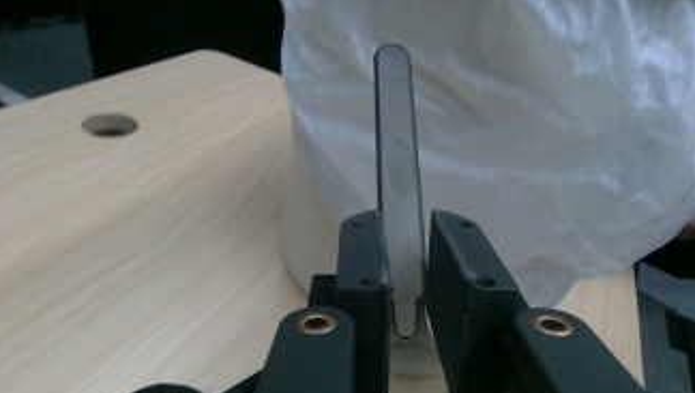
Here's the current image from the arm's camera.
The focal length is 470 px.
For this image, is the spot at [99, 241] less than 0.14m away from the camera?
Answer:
no
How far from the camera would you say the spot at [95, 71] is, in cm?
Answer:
153cm
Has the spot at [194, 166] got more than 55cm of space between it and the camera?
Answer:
no
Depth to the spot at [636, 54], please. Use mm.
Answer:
151mm
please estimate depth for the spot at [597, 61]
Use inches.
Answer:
6in
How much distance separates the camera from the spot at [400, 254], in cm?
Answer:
11cm
